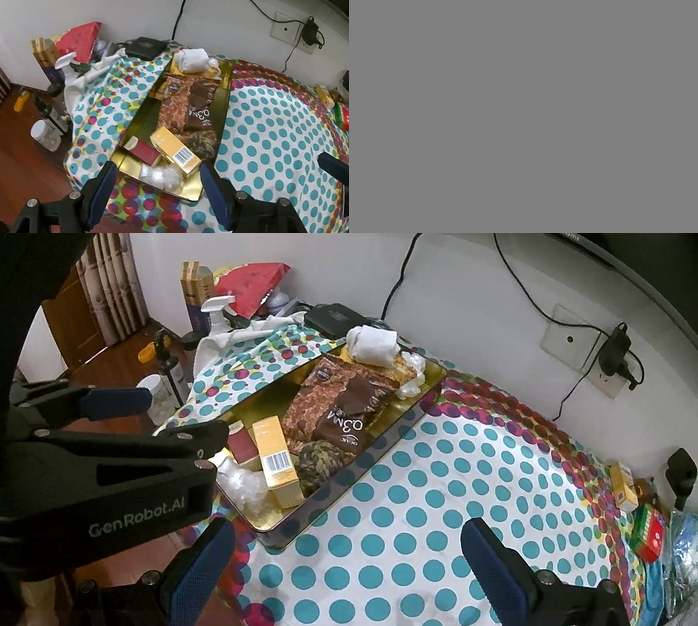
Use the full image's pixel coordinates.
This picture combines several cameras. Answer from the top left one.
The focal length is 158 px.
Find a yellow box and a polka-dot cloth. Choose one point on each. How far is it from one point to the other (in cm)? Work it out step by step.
Yellow box: at (174, 152), depth ≈ 23.1 cm
Polka-dot cloth: at (276, 128), depth ≈ 29.5 cm
Gap across the image ≈ 25.7 cm
Depth gap = 29.5 − 23.1 = 6.4 cm
Straight-line distance = √(gap across the image² + depth gap²) = √(25.7² + 6.4²) = 26.5 cm
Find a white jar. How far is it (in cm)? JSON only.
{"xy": [44, 135], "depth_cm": 41.3}
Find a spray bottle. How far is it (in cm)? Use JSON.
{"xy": [65, 67], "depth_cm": 42.0}
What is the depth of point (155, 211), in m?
0.23
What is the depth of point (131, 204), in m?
0.24
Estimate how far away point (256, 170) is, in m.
0.25
